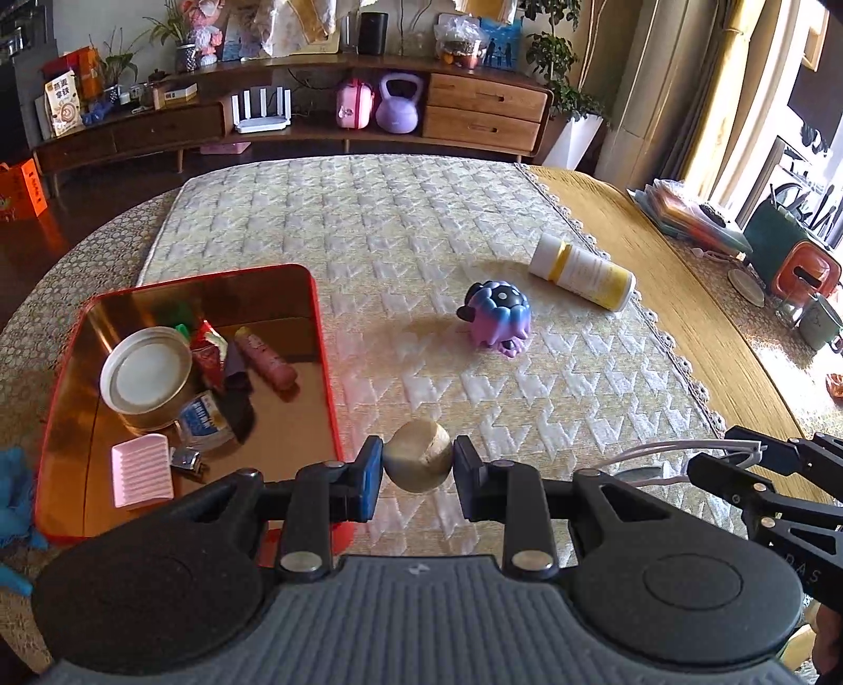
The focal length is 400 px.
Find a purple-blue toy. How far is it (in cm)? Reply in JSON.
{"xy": [498, 316], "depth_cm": 28.2}
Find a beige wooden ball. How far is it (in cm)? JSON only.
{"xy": [418, 456], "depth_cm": 12.9}
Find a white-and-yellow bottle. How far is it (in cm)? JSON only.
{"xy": [582, 272], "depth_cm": 34.8}
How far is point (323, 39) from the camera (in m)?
1.253
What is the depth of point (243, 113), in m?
1.386
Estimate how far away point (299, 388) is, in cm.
26.5
